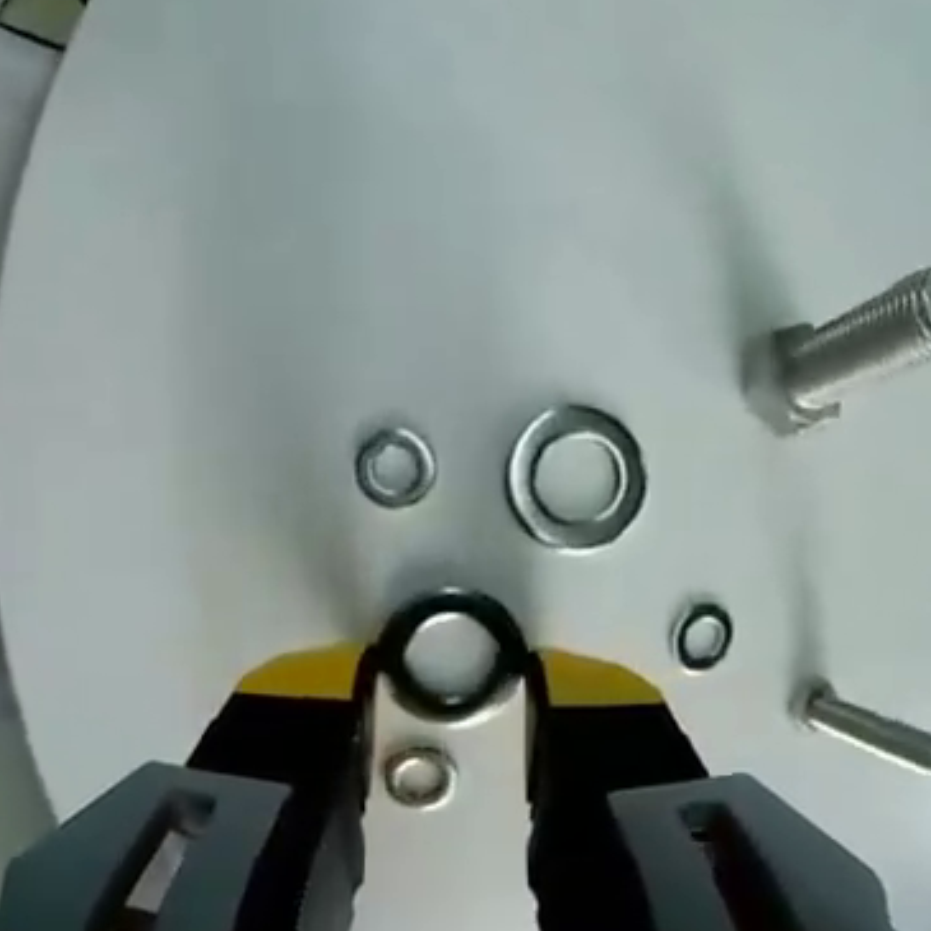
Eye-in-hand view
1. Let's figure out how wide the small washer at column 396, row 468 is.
1.8 centimetres
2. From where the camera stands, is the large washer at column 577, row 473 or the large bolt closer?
The large bolt
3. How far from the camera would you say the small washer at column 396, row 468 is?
12.7 centimetres
